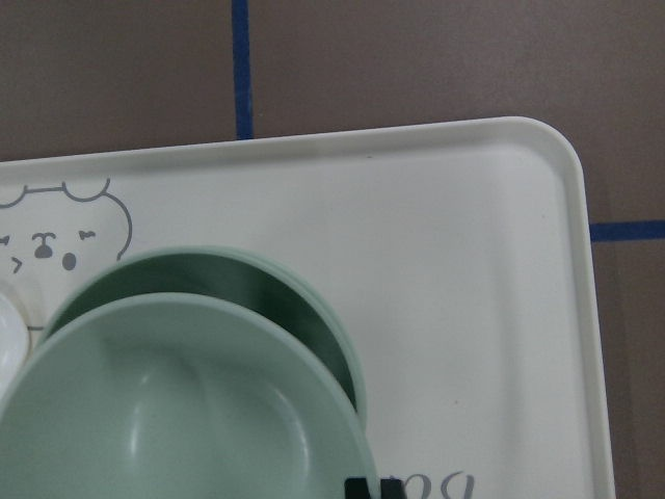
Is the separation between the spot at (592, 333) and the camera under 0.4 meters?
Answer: Yes
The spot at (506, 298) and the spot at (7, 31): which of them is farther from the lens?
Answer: The spot at (7, 31)
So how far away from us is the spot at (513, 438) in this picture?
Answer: About 0.244 meters
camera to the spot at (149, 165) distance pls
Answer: About 0.282 meters
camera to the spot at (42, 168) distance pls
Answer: About 0.290 meters
